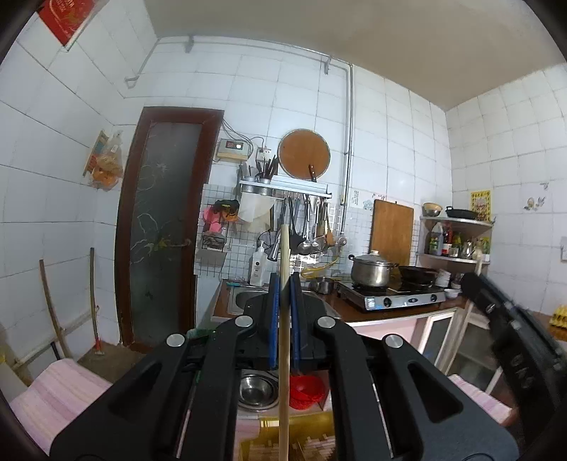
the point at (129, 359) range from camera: 3.6ft
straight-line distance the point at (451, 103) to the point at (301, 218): 7.2ft
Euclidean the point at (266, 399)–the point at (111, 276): 4.4ft
